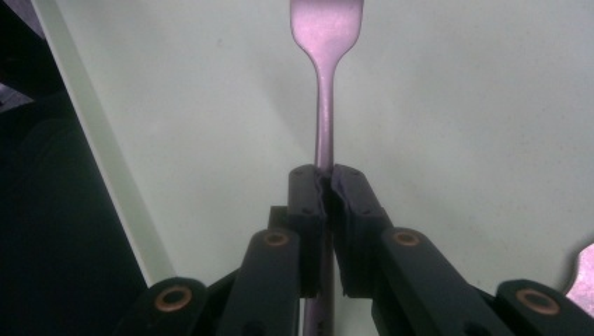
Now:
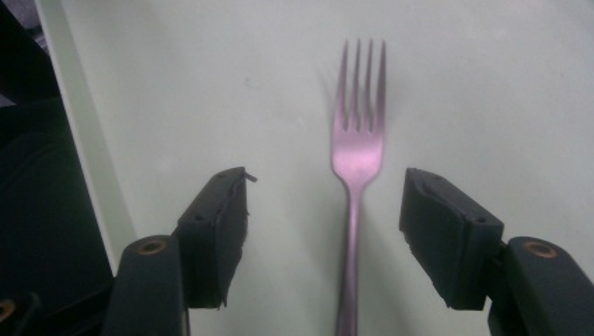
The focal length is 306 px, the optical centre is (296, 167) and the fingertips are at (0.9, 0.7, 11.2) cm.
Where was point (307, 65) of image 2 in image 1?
[272, 17]
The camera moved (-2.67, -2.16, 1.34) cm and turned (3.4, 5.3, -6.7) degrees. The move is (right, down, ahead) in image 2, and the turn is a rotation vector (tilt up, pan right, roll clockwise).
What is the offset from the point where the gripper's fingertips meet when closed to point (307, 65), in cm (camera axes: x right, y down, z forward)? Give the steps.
In image 1: (272, 17)
Lens distortion: small
Corrected for the turn = (272, 17) rotated by (-3.4, -5.3, 6.7) degrees = (261, 34)
Parallax in x = 261 - 307 = -46 px
Pixels from centre = 261 - 296 = -35 px
Depth = (focal length × move right - pixels from centre × move ahead) / parallax = (306 × (-2.67) - (-35) × 1.34) / (-46) = (-817.02 - (-46.9)) / (-46) = -770.12 / (-46) = 16.7 cm
Right of the camera = (x - centre x) × depth / focal length = (307 - 296) × 16.7 / 306 = 0.6 cm
Down from the camera = (y - centre y) × depth / focal length = (65 - 167) × 16.7 / 306 = -5.6 cm
Offset = (right, down, depth) - fingertips = (0.6, -5.6, 16.7) - (0.9, 0.7, 11.2) = (-0.3, -6.3, 5.5) cm
Between the fingers? no
